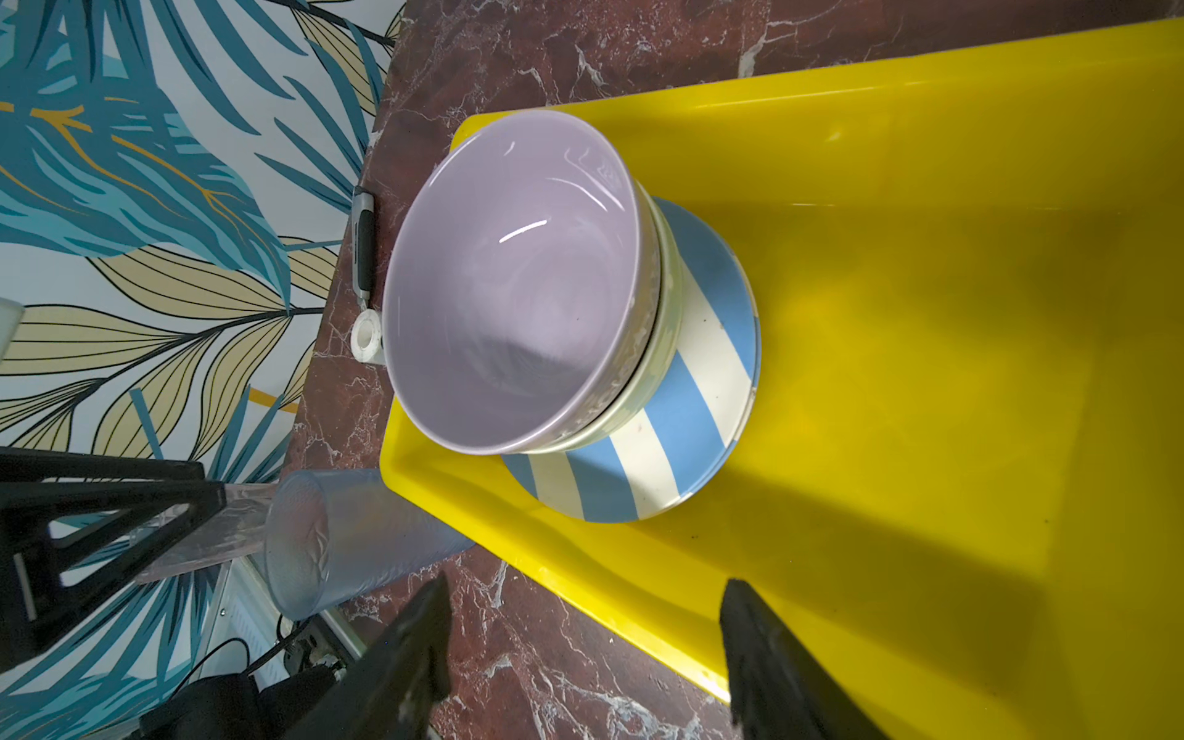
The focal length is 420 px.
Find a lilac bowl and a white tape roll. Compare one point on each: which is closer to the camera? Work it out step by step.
Lilac bowl: at (524, 273), depth ≈ 25.6 cm
White tape roll: at (367, 327), depth ≈ 44.9 cm
Compare the depths: 25.6 < 44.9
Answer: lilac bowl
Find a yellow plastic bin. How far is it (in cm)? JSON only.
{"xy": [943, 502], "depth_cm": 20.6}
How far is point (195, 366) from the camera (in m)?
0.52
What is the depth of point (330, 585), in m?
0.26
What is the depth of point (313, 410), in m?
0.53
